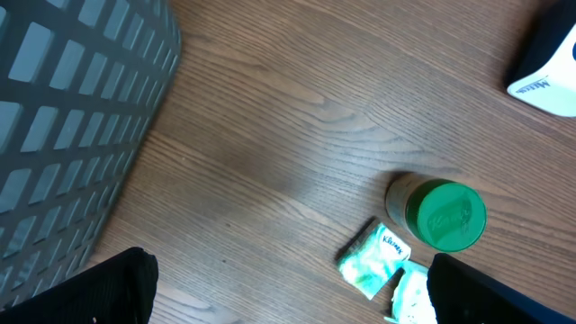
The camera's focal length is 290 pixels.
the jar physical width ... 59 mm
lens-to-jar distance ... 264 mm
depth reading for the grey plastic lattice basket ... 162 mm
